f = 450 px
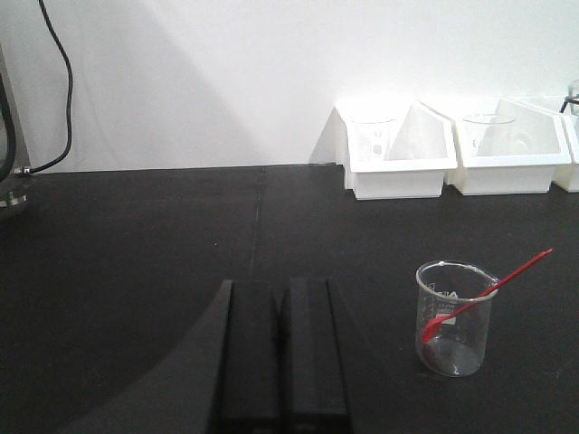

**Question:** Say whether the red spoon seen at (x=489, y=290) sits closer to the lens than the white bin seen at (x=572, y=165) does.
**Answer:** Yes

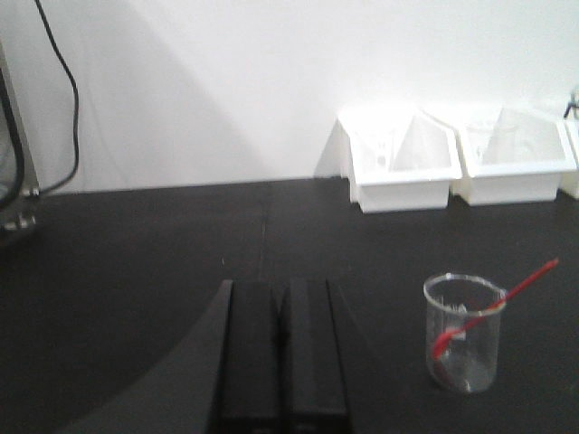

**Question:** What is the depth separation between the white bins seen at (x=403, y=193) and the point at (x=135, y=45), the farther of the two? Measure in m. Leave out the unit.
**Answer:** 0.131

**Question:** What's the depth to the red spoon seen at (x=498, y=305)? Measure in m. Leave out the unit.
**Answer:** 0.326

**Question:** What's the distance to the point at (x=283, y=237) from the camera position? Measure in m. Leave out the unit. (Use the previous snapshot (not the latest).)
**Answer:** 0.573

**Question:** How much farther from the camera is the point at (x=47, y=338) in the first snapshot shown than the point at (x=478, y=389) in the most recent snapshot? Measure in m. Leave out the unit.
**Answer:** 0.055

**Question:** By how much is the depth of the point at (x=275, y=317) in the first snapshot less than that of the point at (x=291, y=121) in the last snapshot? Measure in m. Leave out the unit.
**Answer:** 0.745

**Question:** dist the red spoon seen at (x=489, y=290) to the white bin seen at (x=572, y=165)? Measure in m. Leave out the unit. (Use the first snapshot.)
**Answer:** 0.440

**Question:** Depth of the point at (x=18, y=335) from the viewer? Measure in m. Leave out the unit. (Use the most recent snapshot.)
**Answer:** 0.438

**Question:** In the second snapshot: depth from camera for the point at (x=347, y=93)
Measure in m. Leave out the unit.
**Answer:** 0.828

